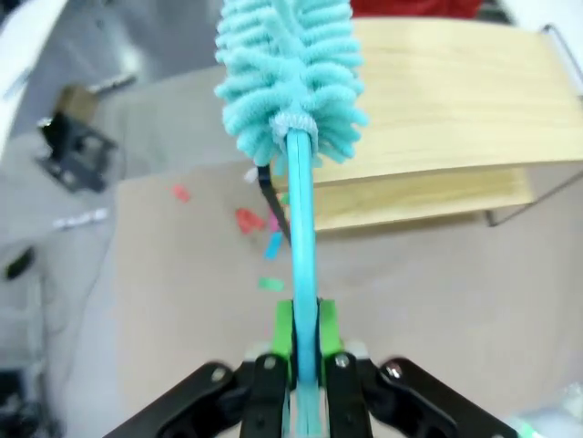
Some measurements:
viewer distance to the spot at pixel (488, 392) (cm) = 51.0
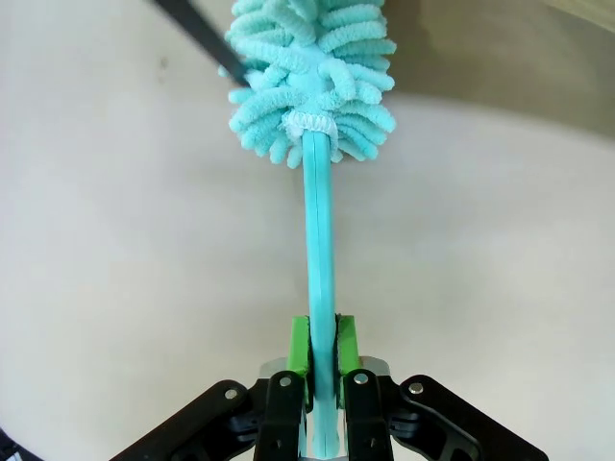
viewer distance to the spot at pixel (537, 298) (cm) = 20.4
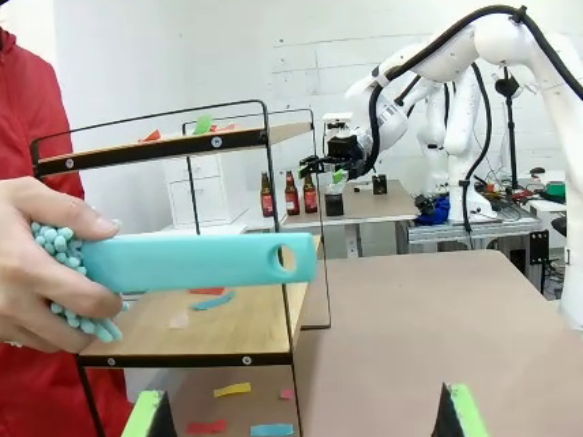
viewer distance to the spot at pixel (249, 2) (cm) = 344.9
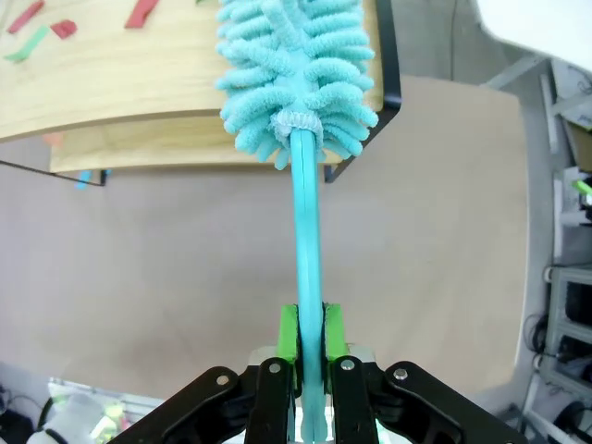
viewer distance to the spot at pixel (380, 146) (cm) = 54.6
